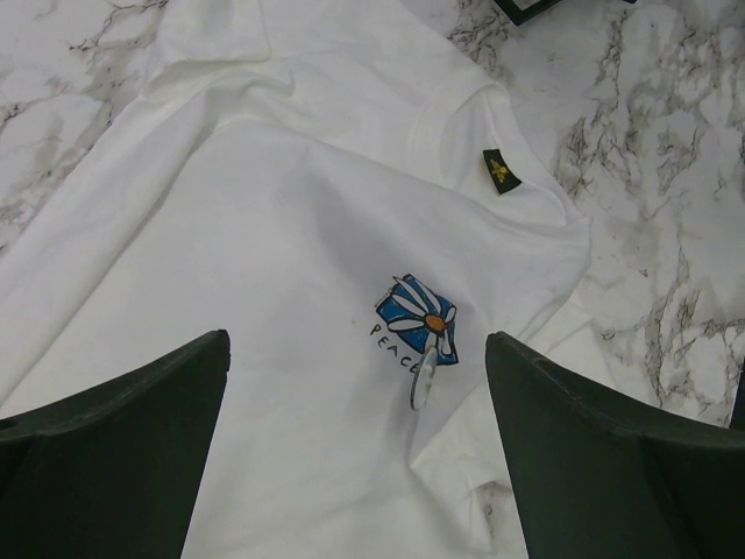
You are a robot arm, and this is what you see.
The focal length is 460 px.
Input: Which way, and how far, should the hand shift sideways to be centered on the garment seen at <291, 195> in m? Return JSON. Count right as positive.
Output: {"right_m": -0.059}
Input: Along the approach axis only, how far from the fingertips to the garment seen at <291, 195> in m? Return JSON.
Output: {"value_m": 0.200}
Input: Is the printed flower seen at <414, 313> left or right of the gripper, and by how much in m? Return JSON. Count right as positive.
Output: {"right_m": 0.035}
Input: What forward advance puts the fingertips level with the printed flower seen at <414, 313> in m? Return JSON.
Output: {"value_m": 0.116}
